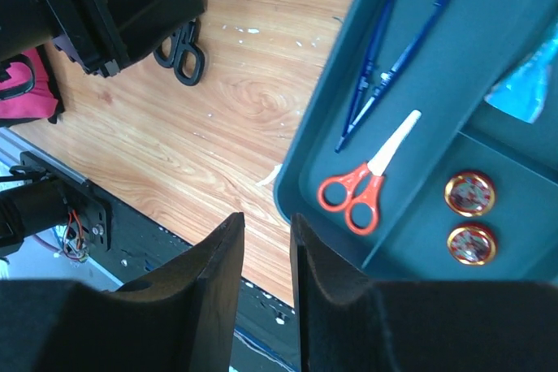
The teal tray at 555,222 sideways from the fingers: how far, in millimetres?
Looks like 149 mm right.
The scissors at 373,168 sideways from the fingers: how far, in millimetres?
Looks like 65 mm right.
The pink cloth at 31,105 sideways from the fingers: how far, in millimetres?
Looks like 263 mm left.
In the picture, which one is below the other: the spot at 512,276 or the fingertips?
In the picture, the spot at 512,276 is below the fingertips.
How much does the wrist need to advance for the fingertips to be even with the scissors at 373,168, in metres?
Still 0.067 m.
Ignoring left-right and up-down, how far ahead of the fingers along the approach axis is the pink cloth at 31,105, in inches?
8.5 in more.
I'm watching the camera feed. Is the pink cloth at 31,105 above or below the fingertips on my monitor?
The pink cloth at 31,105 appears above the fingertips in the camera image.
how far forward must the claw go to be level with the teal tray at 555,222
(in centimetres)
Roughly 1.7 cm ahead of the tips.
